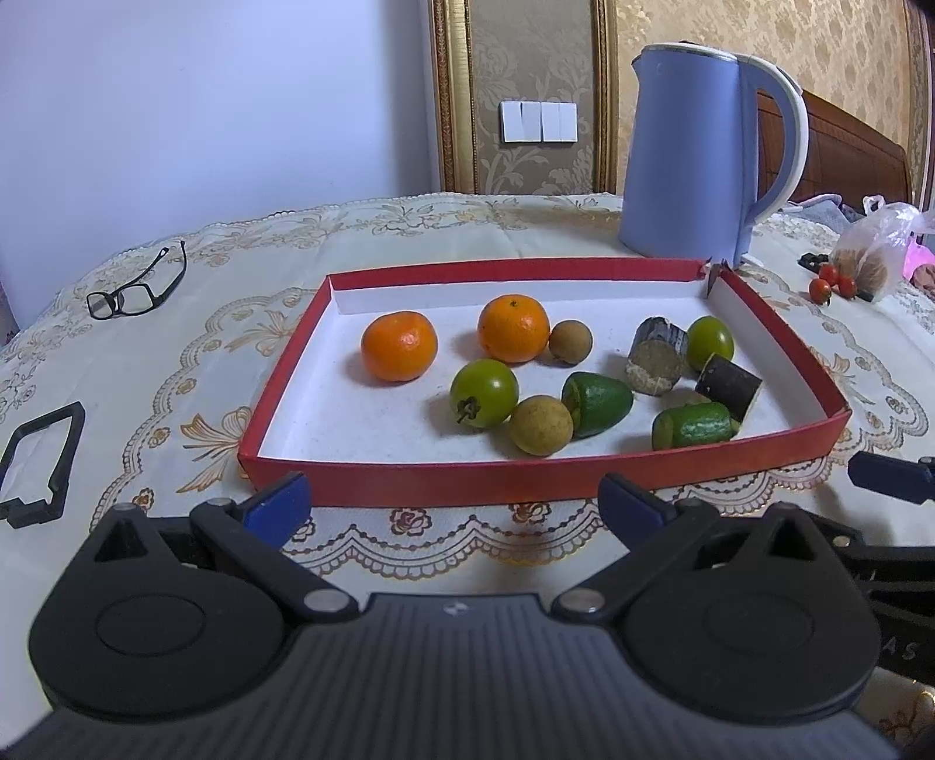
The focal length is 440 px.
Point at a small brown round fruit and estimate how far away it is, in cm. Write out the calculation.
Position in the image: (570, 341)
Endpoints: (561, 361), (580, 322)
Size in the image = √((580 - 561)² + (361 - 322)²) = 43 px
Real size ≈ 2.6 cm
Distance from the camera = focal length · real size / size in the image = 440 · 2.6 / 43 = 26.6 cm
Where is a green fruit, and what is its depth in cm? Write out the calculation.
Position in the image: (485, 389)
Endpoints: (483, 358), (483, 428)
Size in the image = 428 - 358 = 70 px
Real size ≈ 3.3 cm
Distance from the camera = focal length · real size / size in the image = 440 · 3.3 / 70 = 20.7 cm
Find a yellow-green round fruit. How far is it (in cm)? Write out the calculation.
Position in the image: (540, 423)
Endpoints: (514, 443), (566, 408)
Size in the image = √((566 - 514)² + (443 - 408)²) = 63 px
Real size ≈ 2.9 cm
Distance from the camera = focal length · real size / size in the image = 440 · 2.9 / 63 = 20.3 cm
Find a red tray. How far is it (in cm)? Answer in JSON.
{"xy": [368, 442], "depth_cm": 21.7}
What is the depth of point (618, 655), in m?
0.047
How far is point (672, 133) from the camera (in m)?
0.329
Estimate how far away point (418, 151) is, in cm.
85.8
